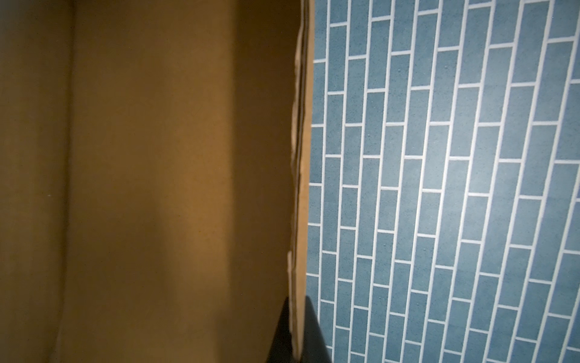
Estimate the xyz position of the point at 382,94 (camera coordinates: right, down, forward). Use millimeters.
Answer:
(180, -183, 421)

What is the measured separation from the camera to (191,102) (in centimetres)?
12.9

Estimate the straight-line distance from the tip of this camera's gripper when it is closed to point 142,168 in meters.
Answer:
0.13

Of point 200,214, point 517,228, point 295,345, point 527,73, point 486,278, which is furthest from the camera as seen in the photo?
point 486,278

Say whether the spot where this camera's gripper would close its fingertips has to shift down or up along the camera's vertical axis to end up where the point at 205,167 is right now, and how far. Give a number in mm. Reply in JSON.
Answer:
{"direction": "up", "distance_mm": 63}

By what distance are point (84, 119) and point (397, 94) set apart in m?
0.47

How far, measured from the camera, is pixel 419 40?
0.39 metres

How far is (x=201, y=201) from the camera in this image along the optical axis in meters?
0.13

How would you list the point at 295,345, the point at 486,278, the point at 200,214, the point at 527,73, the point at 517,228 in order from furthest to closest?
the point at 486,278 → the point at 517,228 → the point at 527,73 → the point at 200,214 → the point at 295,345

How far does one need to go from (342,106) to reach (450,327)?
20.51 inches

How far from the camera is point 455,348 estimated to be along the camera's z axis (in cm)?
46.6

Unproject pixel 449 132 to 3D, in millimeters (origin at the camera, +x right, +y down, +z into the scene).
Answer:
(304, -106, 402)

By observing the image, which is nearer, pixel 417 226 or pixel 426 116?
pixel 426 116

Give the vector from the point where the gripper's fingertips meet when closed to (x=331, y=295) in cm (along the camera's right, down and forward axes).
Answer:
(9.3, 19.9, 42.4)

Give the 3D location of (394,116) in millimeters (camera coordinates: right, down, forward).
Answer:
(205, -141, 422)

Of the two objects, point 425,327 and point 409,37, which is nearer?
point 409,37

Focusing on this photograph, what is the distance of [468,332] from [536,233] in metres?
0.24

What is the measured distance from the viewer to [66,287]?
152mm

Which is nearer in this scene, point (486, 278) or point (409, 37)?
point (409, 37)

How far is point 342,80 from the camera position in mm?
436

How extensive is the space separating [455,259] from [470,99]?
301 millimetres

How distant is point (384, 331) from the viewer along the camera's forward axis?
0.50 m

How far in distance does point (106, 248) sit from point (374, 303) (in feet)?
1.72

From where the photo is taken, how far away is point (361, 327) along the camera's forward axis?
0.51m

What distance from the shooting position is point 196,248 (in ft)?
0.44

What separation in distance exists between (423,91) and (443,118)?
0.06 m

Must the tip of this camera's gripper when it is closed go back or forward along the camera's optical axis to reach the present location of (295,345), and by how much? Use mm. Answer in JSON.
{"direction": "back", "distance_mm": 29}
